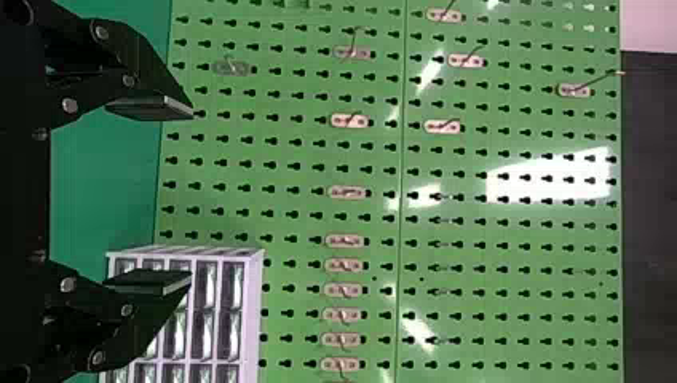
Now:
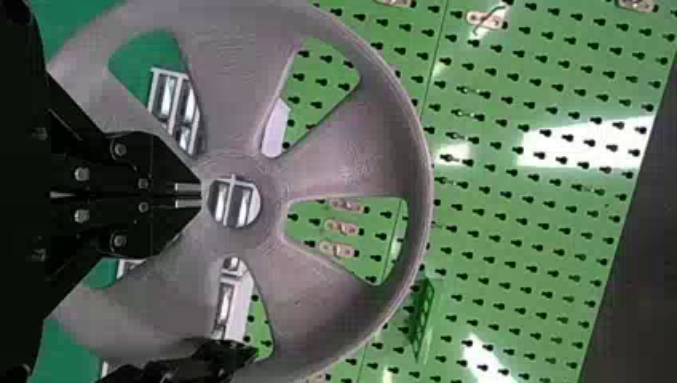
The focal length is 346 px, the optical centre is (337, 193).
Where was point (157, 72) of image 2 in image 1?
[113, 256]
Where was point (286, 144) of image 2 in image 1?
[266, 286]
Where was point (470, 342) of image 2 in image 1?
out of view
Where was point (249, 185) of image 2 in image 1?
[234, 363]
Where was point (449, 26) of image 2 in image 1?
[409, 138]
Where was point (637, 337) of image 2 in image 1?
out of view
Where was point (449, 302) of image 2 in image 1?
out of view
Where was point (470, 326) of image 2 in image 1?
out of view
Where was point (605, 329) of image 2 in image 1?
out of view
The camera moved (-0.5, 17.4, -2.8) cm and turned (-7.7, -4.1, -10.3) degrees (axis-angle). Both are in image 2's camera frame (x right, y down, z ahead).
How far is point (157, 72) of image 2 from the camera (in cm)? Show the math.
Same point in image 1: (113, 256)
Lens distortion: small
Without the rotation = (113, 256) rotated by (7.7, 4.1, 10.3) degrees = (145, 171)
Parallax in y = 171 − 72 = 99 px
Pixels from centre = 171 − 193 = -22 px
Depth = (focal length × move down − pixels from centre × move ahead) / parallax = (346 × 17.4 − (-22) × (-2.8)) / 99 = (6020.4 − 61.6) / 99 = 5958.8 / 99 = 60.2 cm
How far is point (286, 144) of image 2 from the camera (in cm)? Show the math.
Same point in image 1: (266, 286)
Lens distortion: small
Without the rotation = (266, 286) rotated by (7.7, 4.1, 10.3) degrees = (282, 226)
Parallax in y = 226 − 144 = 82 px
Pixels from centre = 226 − 193 = 33 px
Depth = (focal length × move down − pixels from centre × move ahead) / parallax = (346 × 17.4 − 33 × (-2.8)) / 82 = (6020.4 − (-92.4)) / 82 = 6112.8 / 82 = 74.5 cm
